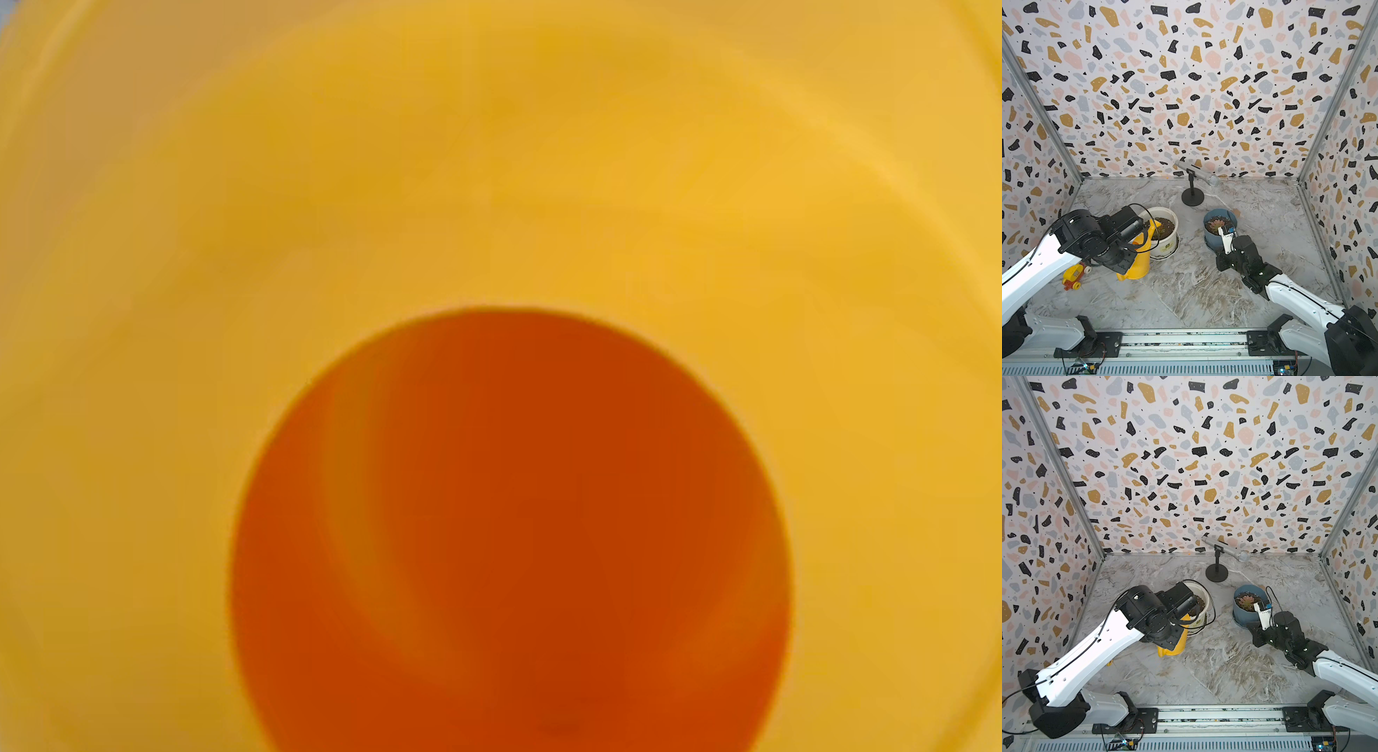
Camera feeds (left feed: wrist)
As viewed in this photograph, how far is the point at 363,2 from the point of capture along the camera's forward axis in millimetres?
59

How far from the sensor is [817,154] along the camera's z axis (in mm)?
58

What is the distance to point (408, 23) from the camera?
2.33 inches

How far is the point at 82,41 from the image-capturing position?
0.063 metres

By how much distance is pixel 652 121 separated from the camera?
5.9cm
